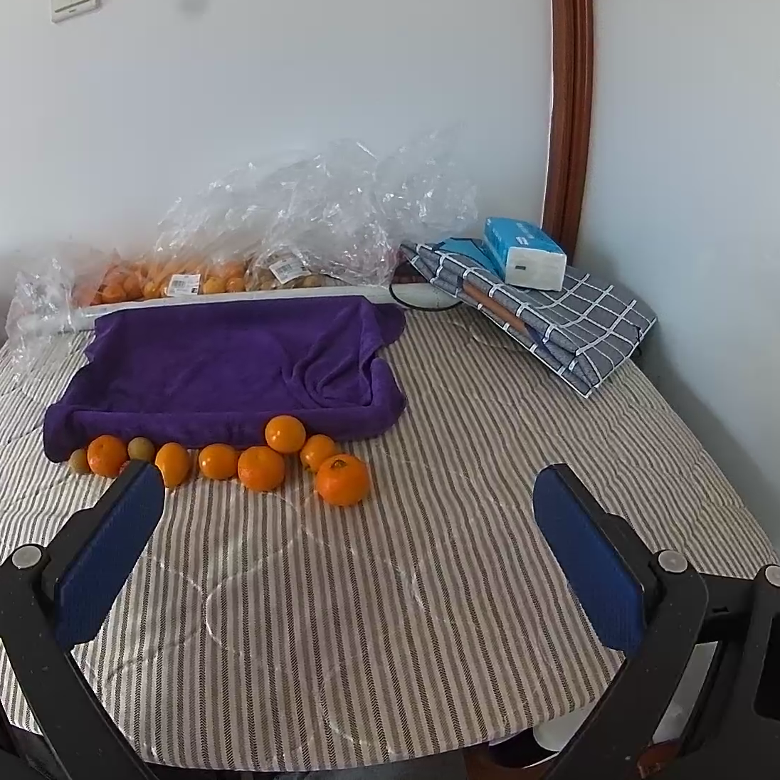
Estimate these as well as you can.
For the orange at <258, 466>, the width is 1.5 inches.
Checking the purple towel at <187, 373> against the orange at <258, 466>, the one with less depth is the orange.
Seen from the camera, the blue-white box at <526, 257> lies at a depth of 21.3 inches.
